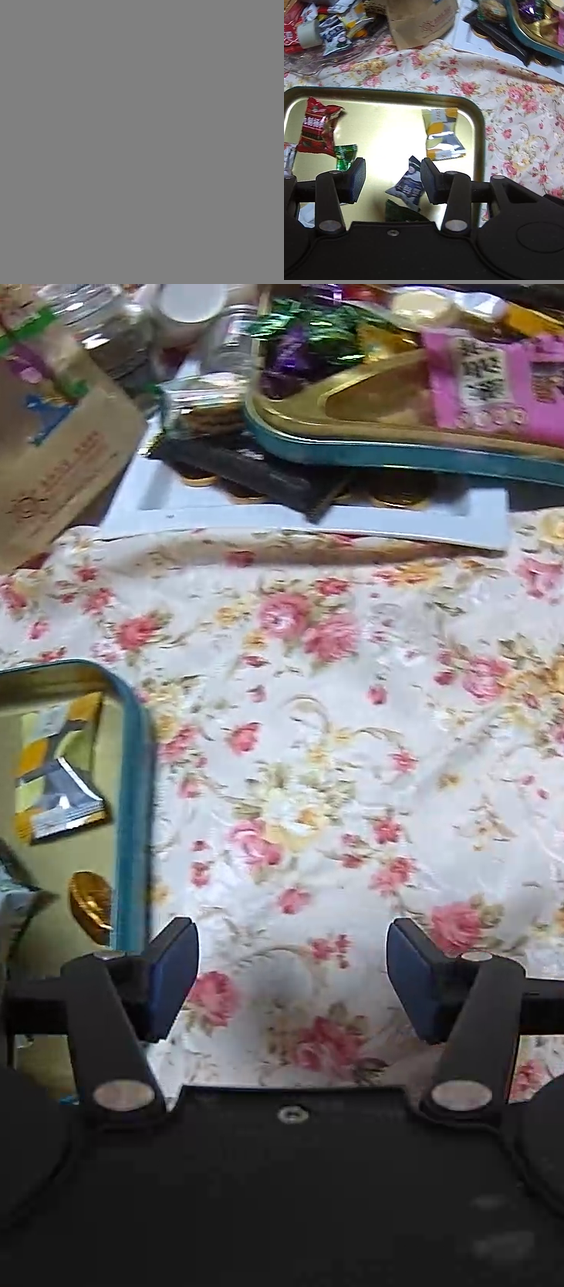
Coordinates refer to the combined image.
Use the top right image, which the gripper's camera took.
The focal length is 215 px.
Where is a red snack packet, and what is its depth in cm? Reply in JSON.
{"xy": [318, 126], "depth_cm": 27.2}
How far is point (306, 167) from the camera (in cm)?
28.9
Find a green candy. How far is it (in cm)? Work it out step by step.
Position in the image: (346, 155)
Opposite edges: (336, 158), (356, 157)
Apparent span = sqrt((356 - 336)^2 + (158 - 157)^2) = 20 px
Actual span ≈ 2.6 cm
Distance = focal length * actual span / apparent span = 215 * 2.6 / 20 = 27.9 cm
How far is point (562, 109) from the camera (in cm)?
27.5
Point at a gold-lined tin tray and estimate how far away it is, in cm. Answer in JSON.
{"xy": [380, 94], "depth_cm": 29.7}
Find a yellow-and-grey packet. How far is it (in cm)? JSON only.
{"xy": [442, 135], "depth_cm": 27.2}
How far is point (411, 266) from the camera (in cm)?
4.5
